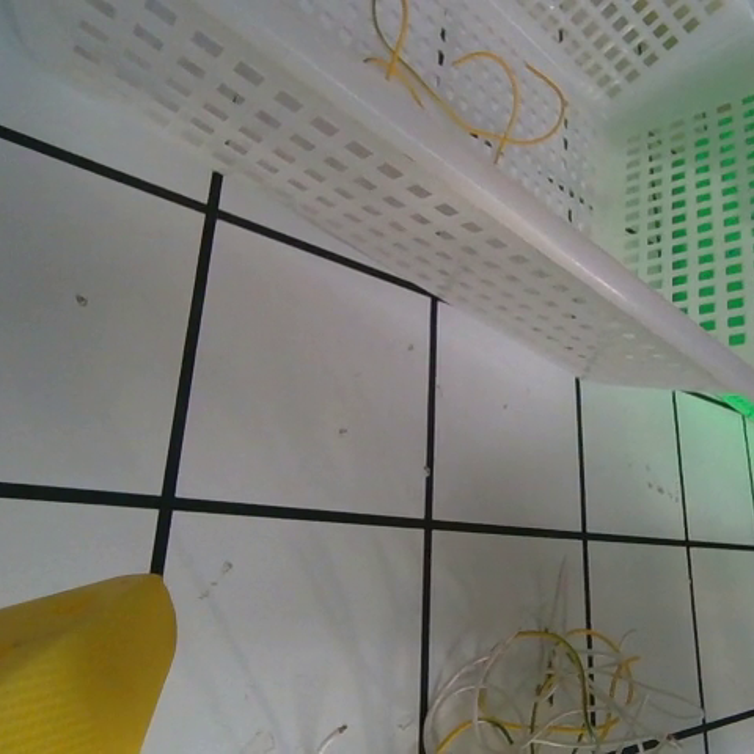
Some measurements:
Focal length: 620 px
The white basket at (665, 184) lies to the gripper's right.
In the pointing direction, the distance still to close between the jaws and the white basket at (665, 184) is 0.313 metres.
